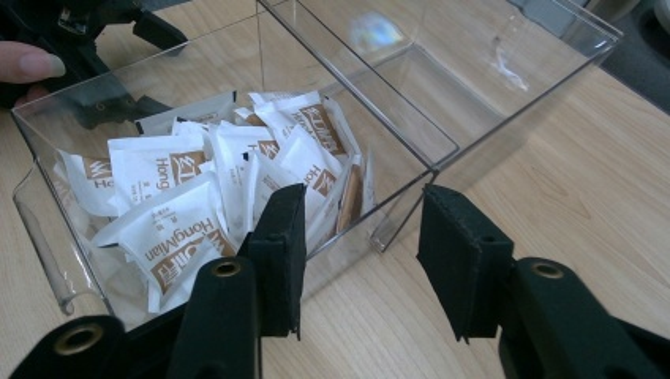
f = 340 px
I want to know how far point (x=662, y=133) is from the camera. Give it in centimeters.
Looking through the camera, point (x=662, y=133) is about 34.4 centimeters away.

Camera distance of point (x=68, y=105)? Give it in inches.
The z-distance from the camera to point (x=68, y=105) is 7.0 inches.

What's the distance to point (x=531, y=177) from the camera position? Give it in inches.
The distance from the camera to point (x=531, y=177) is 11.8 inches.

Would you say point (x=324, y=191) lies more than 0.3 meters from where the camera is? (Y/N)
N

